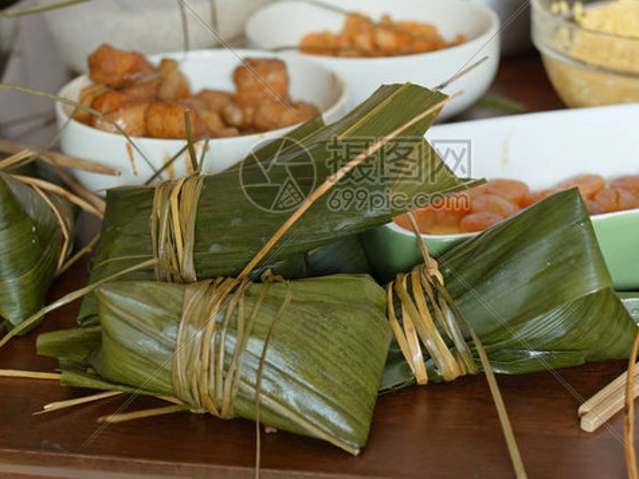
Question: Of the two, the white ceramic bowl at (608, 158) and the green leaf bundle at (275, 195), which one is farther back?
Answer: the white ceramic bowl

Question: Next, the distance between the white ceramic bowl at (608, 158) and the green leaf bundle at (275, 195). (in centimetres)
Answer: 20.1 cm

